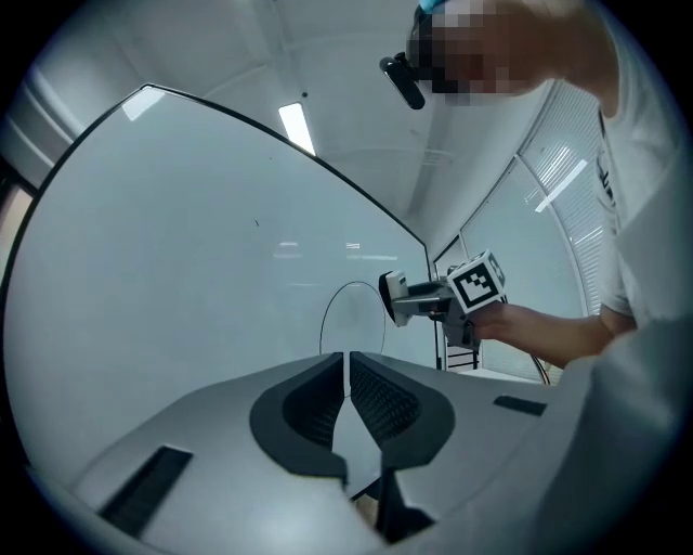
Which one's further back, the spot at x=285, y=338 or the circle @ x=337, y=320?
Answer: the circle @ x=337, y=320
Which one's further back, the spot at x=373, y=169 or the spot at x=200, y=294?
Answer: the spot at x=373, y=169
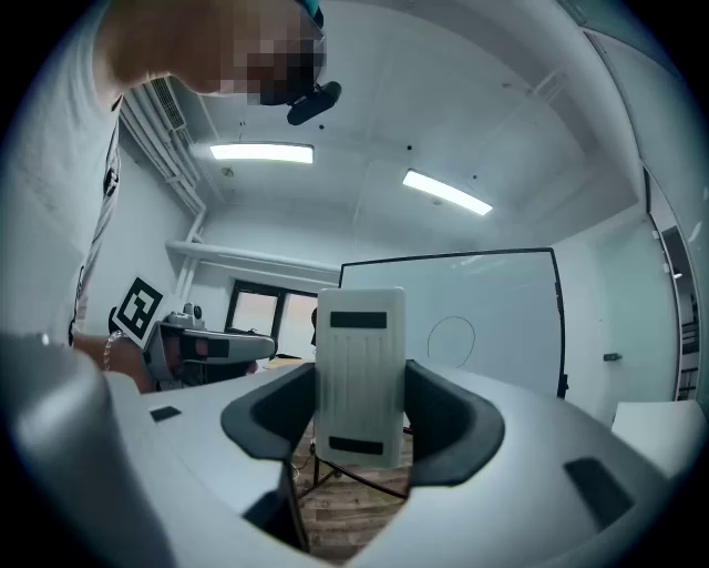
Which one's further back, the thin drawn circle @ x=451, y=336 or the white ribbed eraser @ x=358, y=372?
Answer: the thin drawn circle
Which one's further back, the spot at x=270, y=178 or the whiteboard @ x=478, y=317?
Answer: the spot at x=270, y=178
